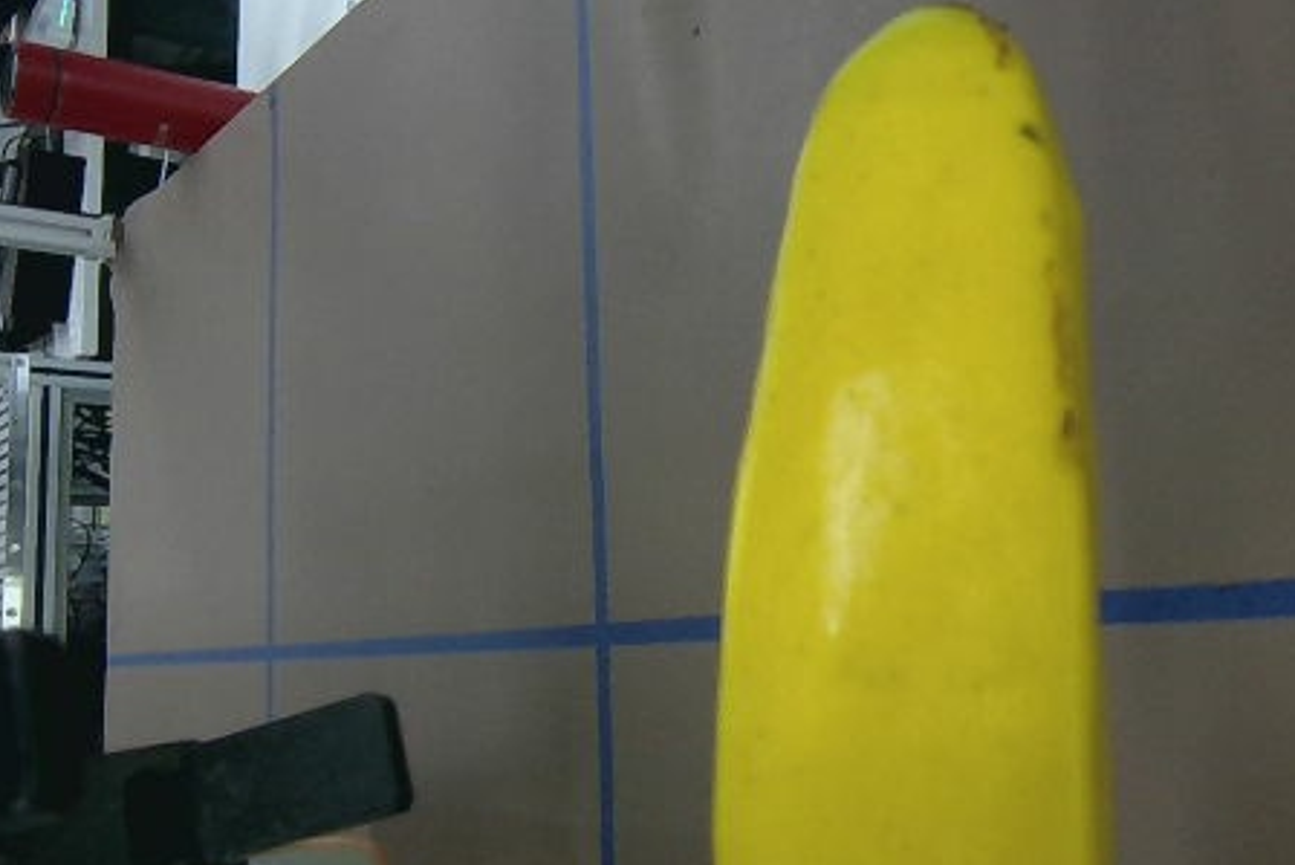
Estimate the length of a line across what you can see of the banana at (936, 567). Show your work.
Actual size ≈ 3.9 cm
Edge pixels: (725, 571), (1092, 565)
Apparent size = √((1092 - 725)² + (571 - 565)²) = 367 px
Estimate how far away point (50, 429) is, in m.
1.736
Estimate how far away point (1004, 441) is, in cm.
13.4
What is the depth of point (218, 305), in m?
1.009
